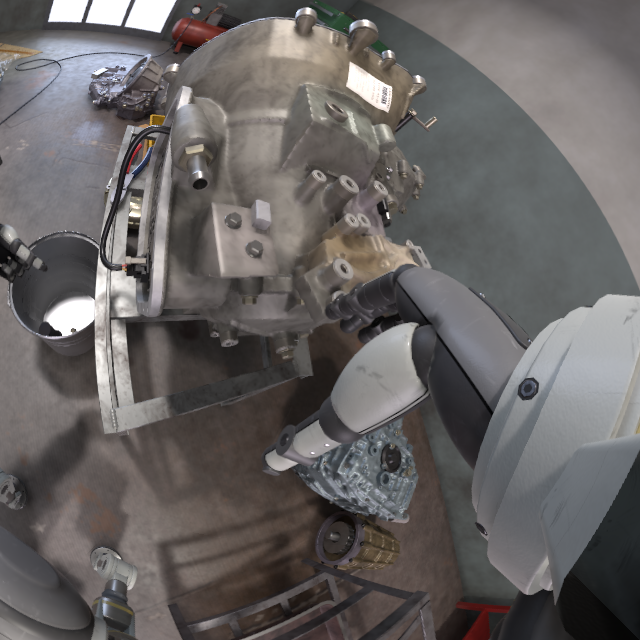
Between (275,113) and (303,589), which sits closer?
(275,113)

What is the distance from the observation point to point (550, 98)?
749 millimetres

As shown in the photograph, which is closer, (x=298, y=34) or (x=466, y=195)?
(x=298, y=34)

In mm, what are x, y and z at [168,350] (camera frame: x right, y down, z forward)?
(-473, 95, 809)

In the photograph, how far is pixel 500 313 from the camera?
0.068 m

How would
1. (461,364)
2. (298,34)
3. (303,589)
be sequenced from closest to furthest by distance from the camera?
1. (461,364)
2. (298,34)
3. (303,589)

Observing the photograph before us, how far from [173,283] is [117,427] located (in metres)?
0.243

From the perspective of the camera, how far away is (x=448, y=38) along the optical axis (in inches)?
41.18

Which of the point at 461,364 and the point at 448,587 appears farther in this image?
the point at 448,587

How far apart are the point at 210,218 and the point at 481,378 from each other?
0.223 metres

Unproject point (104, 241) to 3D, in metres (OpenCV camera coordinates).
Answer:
(-0.287, -0.104, 0.297)

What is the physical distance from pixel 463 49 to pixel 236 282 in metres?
1.965

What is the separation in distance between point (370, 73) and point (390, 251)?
237mm

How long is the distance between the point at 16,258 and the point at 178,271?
0.284 meters

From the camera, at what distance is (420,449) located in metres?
1.339

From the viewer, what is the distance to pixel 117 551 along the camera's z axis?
1.494ft

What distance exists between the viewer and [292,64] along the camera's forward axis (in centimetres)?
21.9

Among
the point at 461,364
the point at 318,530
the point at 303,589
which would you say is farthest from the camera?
the point at 318,530

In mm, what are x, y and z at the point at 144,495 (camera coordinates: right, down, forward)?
(-486, 486, 586)

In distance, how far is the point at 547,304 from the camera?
95.1cm

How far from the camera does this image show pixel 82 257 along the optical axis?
568 mm

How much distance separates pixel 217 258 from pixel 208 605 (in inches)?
39.07

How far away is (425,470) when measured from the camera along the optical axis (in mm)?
1302
